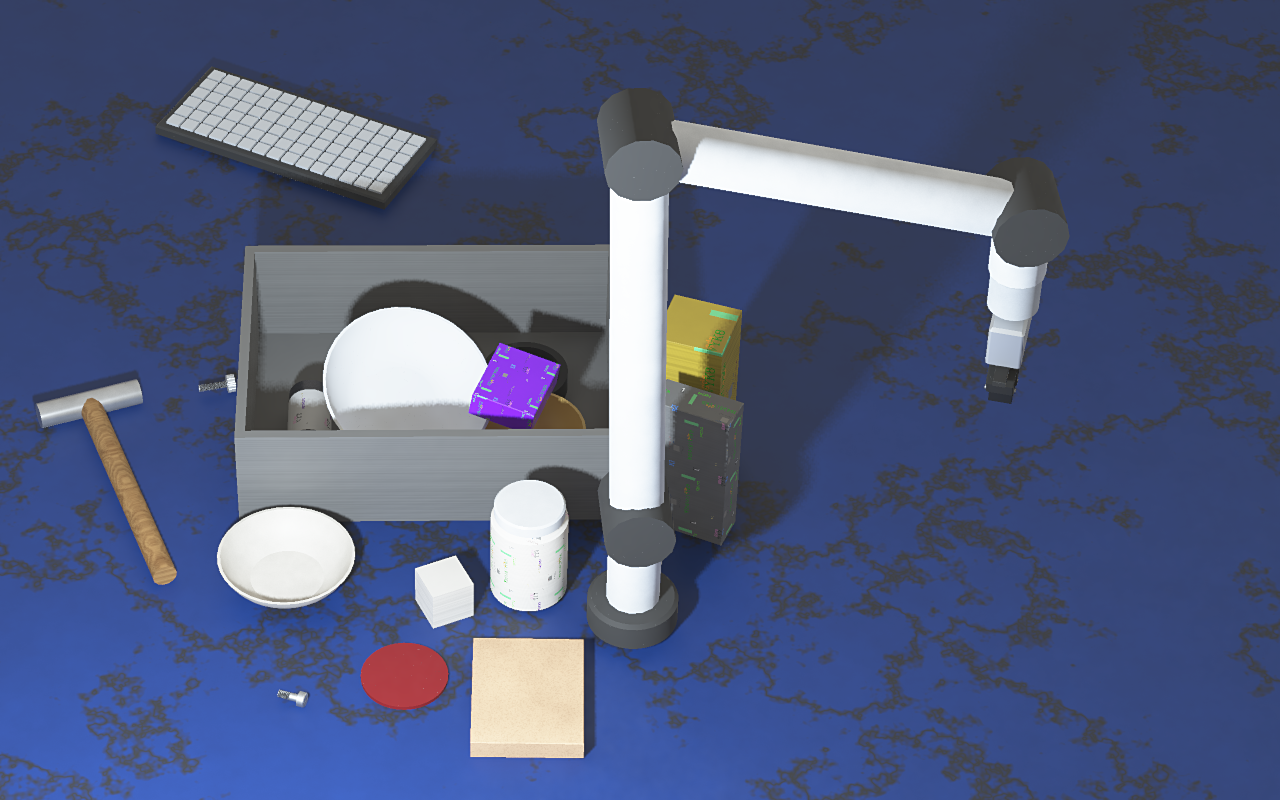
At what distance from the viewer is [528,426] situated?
3684 millimetres

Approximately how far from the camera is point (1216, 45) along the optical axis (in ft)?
14.235

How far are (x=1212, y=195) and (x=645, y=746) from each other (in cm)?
109.3

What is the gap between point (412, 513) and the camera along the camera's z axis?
3682 mm

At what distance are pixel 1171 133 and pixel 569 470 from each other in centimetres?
97.7

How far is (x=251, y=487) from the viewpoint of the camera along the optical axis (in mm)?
3646

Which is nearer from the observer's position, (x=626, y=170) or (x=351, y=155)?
(x=626, y=170)

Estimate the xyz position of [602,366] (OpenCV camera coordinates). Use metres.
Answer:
(-0.041, -0.036, 3.869)

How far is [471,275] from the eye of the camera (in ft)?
12.620

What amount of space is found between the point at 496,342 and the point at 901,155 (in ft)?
1.903

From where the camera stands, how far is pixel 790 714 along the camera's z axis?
3.508 meters

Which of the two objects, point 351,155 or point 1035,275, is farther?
point 351,155

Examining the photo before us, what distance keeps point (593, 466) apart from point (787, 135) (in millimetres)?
691

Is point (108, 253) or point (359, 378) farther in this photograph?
point (108, 253)

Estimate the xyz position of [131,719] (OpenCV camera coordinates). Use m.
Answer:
(-0.497, 0.312, 3.474)

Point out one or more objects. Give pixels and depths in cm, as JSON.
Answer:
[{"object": "bolt", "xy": [221, 385], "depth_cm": 381.5}]

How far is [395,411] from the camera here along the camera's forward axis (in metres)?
3.734

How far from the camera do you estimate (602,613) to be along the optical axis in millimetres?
3552
